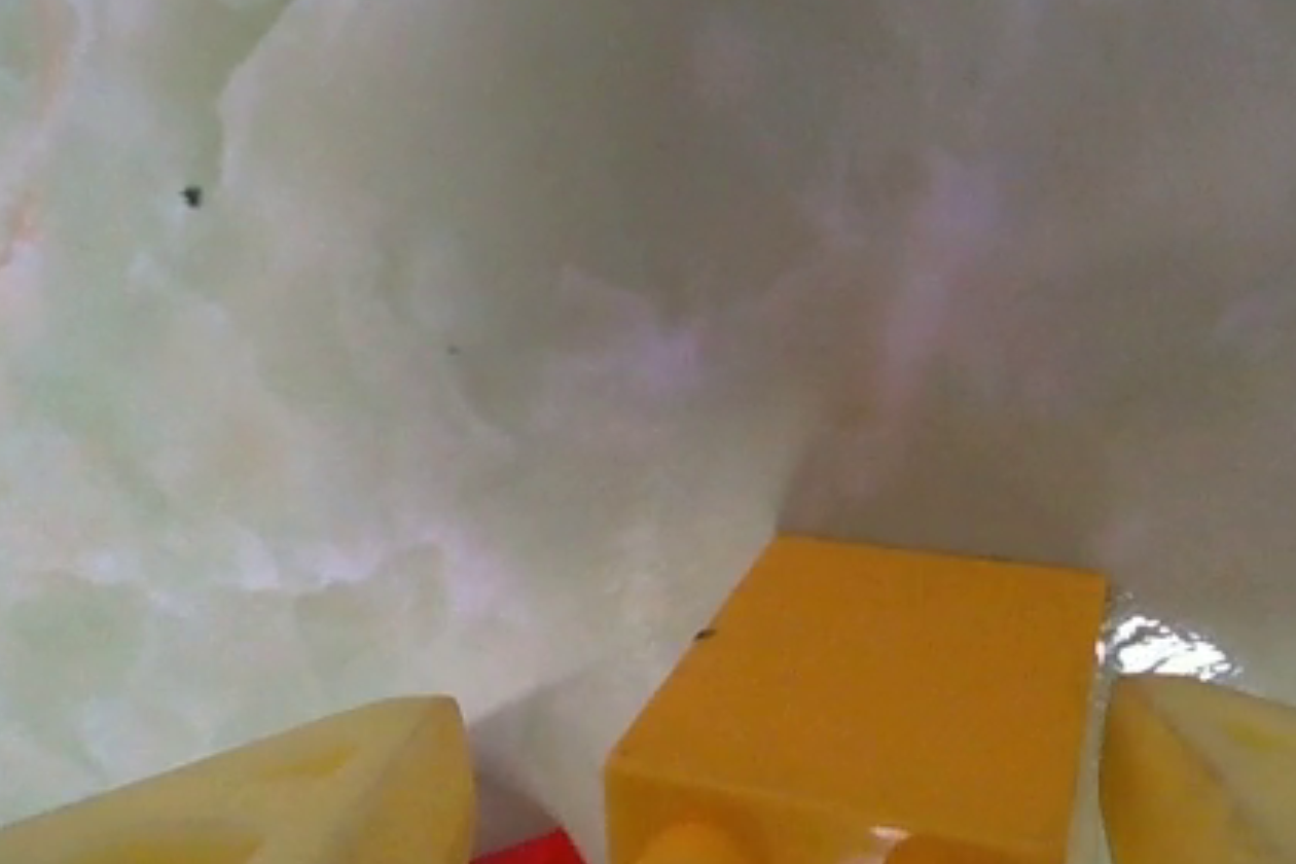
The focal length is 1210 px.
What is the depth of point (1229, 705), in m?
0.084
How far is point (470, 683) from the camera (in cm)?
13.6
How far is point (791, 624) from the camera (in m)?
0.101
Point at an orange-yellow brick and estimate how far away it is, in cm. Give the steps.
Location: (847, 782)
Edges: (610, 762), (1070, 817)
Size in the image = √((1070 − 610)² + (817 − 762)²) = 463 px
Physical size ≈ 3.2 cm
Distance from the camera = focal length × physical size / size in the image = 1210 × 3.2 / 463 = 8.4 cm
